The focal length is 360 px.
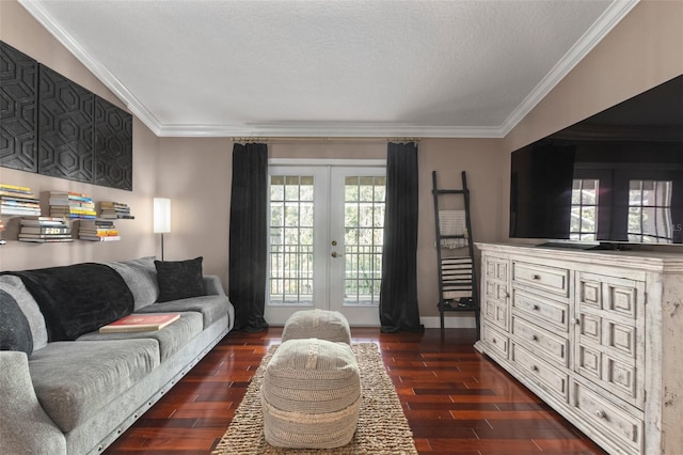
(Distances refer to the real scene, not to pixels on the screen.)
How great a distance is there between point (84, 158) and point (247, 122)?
5.73ft

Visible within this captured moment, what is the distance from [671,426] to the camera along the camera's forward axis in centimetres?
164

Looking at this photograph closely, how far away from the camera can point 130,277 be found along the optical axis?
10.5 feet

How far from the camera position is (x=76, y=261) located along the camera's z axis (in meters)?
3.04

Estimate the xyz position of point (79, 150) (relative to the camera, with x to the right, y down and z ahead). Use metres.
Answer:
(-2.20, -0.65, 3.04)

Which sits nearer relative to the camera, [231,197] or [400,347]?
[400,347]

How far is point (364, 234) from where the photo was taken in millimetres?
4500

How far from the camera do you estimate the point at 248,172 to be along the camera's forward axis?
14.4 feet

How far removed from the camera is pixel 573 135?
103 inches

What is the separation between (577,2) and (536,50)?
533 millimetres

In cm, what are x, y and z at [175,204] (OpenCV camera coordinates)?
(-206, -29, 449)

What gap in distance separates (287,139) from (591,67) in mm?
3080

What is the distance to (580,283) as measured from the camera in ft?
7.20

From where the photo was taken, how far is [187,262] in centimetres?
379

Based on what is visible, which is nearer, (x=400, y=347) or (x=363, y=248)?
(x=400, y=347)

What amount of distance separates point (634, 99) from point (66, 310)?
373cm

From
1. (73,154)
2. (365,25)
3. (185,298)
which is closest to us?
(365,25)

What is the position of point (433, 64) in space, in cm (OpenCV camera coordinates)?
(76, -134, 298)

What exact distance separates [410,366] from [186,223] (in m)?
3.12

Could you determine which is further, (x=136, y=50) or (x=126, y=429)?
(x=136, y=50)

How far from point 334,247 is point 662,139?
3.21 meters

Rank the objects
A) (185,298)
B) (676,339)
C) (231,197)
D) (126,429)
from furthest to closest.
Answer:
1. (231,197)
2. (185,298)
3. (126,429)
4. (676,339)

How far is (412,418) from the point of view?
90.4 inches
